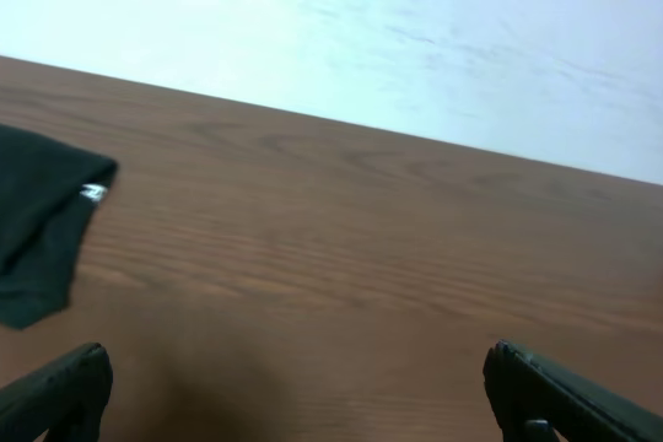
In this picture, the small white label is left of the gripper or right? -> Easy: left.
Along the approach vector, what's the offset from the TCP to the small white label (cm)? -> 24.8 cm ahead.
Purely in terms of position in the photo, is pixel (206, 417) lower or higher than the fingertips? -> In the photo, pixel (206, 417) appears lower than the fingertips.
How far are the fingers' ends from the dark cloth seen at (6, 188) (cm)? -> roughly 30.5 cm
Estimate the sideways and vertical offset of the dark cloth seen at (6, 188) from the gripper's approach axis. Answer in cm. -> It's 22.1 cm left and 3.6 cm down.
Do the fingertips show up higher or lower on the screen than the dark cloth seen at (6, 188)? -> The fingertips are lower in the photo.
